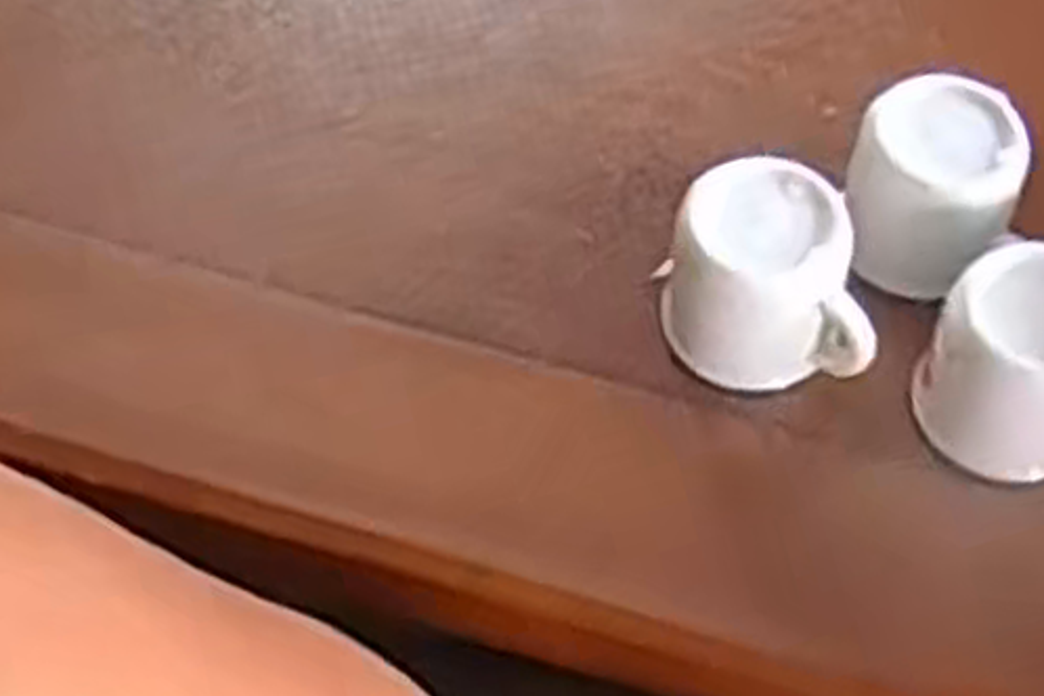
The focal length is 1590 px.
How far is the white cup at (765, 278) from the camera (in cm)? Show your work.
Edges: (765, 155), (765, 398)
Real size ~ 7.2 cm
Size in pixels = 398 - 155 = 243 px
Depth = focal length * real size / size in pixels = 1590 * 7.2 / 243 = 47.1 cm
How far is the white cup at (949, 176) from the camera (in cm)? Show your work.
Edges: (935, 72), (935, 305)
Real size ~ 7.1 cm
Size in pixels = 305 - 72 = 233 px
Depth = focal length * real size / size in pixels = 1590 * 7.1 / 233 = 48.5 cm
